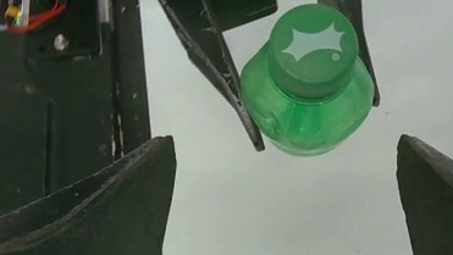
Query: If an object at the centre and the green cap located at (x=314, y=45) were listed from right to left, would the green cap located at (x=314, y=45) be listed before or after the centre object?
Result: before
Query: Which side of the green bottle located at (x=305, y=84) would you tap to send it toward the middle of the picture, left or right?
Result: right
